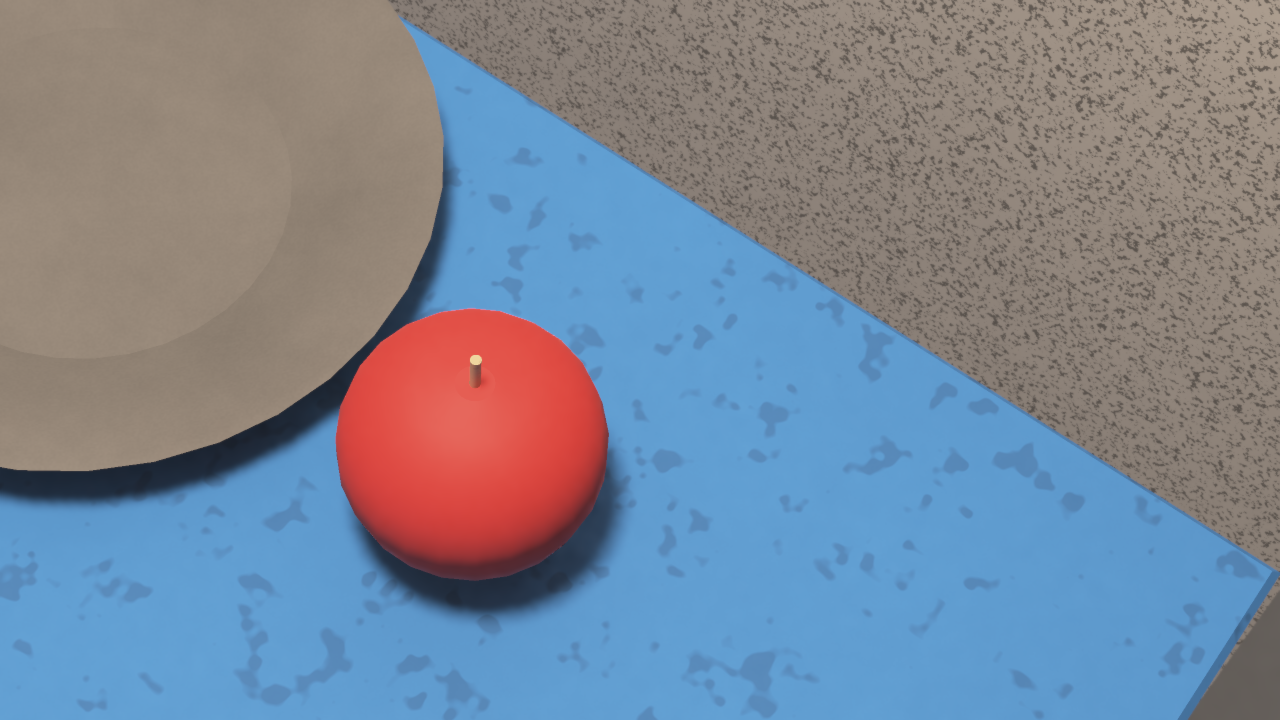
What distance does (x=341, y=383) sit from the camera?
599mm

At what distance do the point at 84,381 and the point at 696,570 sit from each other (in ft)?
0.488

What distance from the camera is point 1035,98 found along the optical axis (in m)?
0.805

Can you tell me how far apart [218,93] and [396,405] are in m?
0.133

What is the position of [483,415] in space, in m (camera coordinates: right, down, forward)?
(-0.033, 0.012, 0.535)

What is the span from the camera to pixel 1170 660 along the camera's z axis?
1.904 feet

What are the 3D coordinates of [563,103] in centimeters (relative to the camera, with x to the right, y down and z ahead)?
(-3.0, -10.0, 98.3)

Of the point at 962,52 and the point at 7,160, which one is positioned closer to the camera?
the point at 7,160

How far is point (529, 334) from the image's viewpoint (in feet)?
1.809

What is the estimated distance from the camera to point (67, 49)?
63.6 centimetres

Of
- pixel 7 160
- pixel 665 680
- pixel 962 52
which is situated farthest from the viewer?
pixel 962 52

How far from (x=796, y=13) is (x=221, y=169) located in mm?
285

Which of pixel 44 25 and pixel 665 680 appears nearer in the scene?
pixel 665 680

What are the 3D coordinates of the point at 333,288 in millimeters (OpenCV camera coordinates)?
(-73, -17, 597)

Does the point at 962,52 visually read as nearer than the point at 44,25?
No

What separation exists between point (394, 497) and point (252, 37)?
0.509ft

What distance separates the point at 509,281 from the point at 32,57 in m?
0.135

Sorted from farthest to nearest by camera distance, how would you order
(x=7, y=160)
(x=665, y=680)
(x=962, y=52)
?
(x=962, y=52) > (x=7, y=160) > (x=665, y=680)

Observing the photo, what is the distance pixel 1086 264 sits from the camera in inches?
33.59

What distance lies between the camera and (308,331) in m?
0.589

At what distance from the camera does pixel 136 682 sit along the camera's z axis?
1.832 ft

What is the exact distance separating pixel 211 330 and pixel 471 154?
3.26 inches

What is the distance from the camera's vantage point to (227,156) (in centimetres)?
62.4
